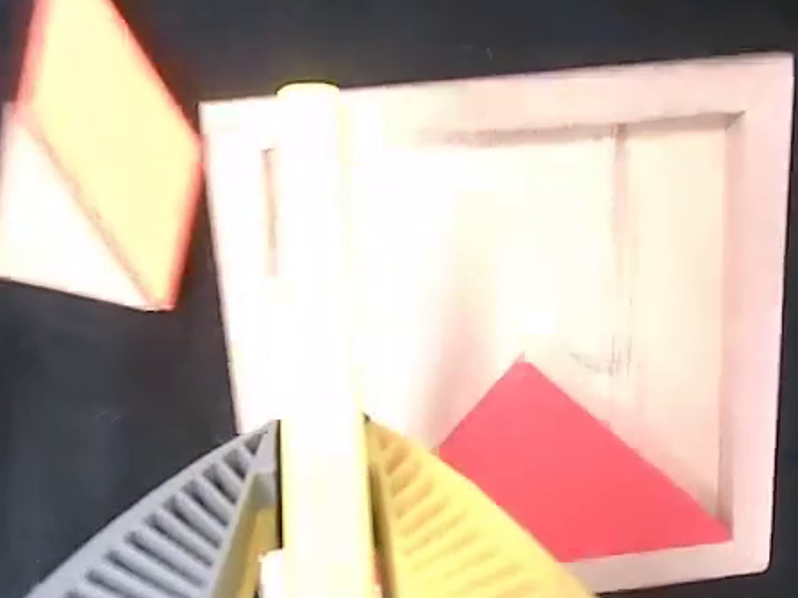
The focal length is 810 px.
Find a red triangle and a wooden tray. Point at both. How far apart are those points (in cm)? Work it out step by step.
Red triangle: at (568, 475), depth ≈ 19.0 cm
Wooden tray: at (757, 315), depth ≈ 18.5 cm
Difference across the image ≈ 5.6 cm
Depth difference = 19.0 - 18.5 = 0.5 cm
Distance = sqrt(difference across the image^2 + depth difference^2) = sqrt(5.6^2 + 0.5^2) = 5.6 cm
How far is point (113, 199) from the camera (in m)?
0.17
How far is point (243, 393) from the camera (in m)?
0.18
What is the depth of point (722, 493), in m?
0.20
